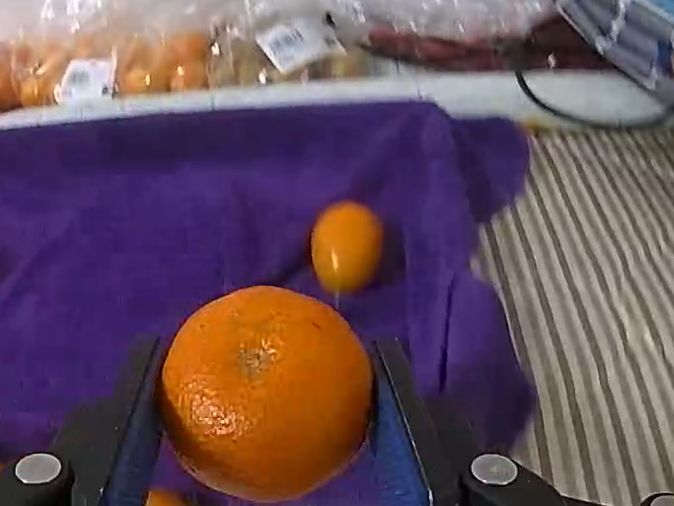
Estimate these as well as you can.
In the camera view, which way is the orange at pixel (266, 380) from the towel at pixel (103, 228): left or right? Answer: right
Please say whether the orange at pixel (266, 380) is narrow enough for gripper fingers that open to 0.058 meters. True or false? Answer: true
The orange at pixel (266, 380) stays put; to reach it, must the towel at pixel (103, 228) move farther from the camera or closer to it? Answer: closer
